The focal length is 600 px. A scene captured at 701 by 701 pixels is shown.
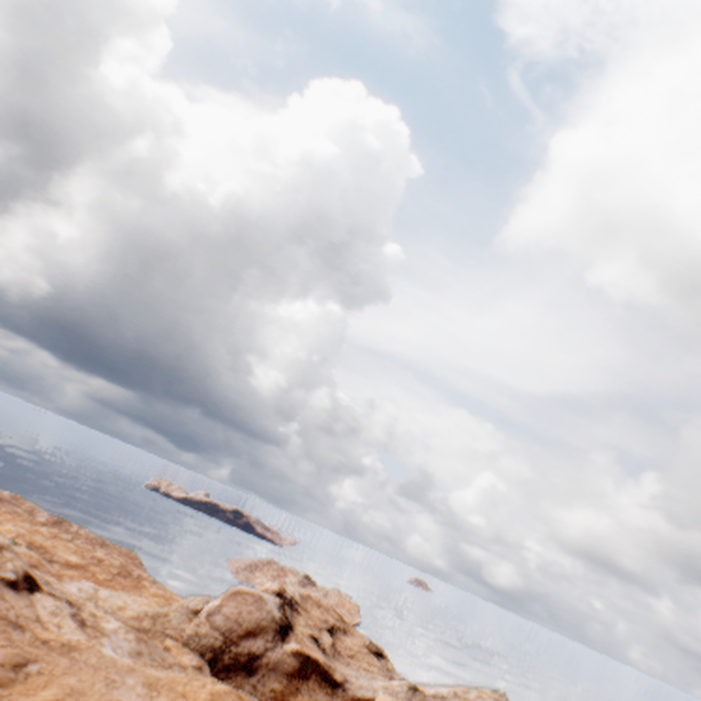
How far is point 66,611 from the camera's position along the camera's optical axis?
1242 inches

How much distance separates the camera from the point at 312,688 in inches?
1597

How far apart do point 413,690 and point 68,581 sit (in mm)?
25416

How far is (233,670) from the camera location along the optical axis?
4176cm

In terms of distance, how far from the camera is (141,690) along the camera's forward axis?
27.2 meters

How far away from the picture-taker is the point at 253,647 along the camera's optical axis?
42.6 metres

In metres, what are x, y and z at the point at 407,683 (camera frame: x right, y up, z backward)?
(3.99, -22.97, -43.27)

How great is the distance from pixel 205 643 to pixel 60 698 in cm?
2065

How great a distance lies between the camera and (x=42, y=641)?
27.5 m

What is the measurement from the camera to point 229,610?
147ft

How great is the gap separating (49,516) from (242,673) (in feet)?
79.4

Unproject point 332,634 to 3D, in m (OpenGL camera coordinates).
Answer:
(-1.67, -26.91, -59.19)

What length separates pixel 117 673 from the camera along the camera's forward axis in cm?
2777

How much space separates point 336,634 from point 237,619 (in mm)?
19090

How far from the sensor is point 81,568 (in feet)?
159

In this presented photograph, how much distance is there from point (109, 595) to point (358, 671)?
1955 cm

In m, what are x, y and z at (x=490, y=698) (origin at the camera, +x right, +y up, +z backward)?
(10.17, -25.13, -45.30)
